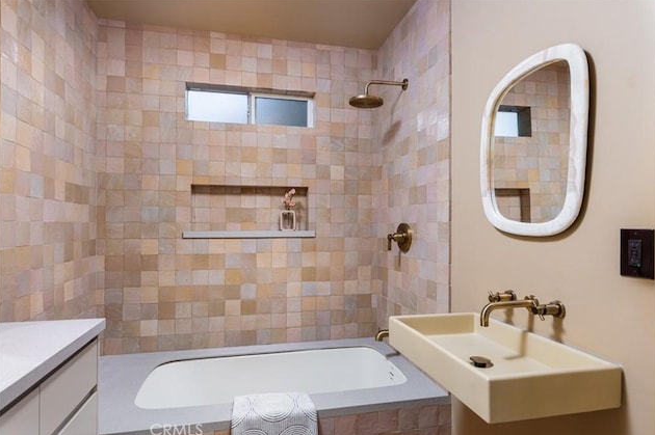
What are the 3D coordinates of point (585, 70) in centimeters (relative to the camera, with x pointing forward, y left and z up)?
(112, -76, 44)

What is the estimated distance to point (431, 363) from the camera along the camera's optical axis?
120cm

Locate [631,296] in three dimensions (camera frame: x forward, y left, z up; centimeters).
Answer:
(100, -80, -21)

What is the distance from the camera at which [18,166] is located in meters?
1.55

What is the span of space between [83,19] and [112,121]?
58 centimetres

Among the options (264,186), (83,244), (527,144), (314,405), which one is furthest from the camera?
(264,186)

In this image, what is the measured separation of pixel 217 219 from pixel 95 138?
2.91ft

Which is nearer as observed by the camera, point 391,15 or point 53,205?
point 53,205

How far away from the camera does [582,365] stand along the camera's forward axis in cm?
110

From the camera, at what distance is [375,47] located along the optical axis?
2.74 m

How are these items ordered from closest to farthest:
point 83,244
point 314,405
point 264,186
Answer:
point 314,405 → point 83,244 → point 264,186

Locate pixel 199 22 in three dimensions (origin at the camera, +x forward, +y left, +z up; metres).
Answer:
(2.42, 0.82, 1.24)

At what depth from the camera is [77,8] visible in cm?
211

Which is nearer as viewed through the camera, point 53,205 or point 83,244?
point 53,205

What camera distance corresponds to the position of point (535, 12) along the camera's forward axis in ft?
4.42

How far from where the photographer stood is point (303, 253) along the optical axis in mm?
2656

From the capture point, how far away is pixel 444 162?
6.32 ft

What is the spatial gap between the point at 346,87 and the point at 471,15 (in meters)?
1.14

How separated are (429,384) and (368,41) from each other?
7.29ft

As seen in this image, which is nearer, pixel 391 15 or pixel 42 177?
pixel 42 177

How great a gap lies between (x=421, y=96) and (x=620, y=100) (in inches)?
48.0

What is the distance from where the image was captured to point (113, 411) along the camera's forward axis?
1.67 meters

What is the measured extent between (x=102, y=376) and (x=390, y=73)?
2535mm
